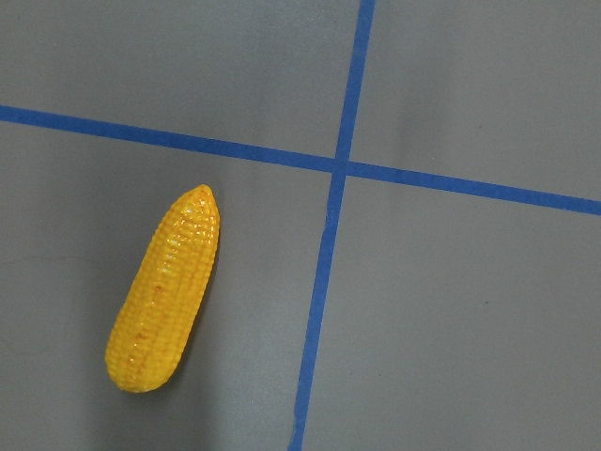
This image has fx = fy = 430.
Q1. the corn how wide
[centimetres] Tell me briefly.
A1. Close to 4.3 cm.

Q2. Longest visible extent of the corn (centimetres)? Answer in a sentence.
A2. I make the corn about 13.5 cm.

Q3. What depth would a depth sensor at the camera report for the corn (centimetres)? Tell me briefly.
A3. 26.1 cm.

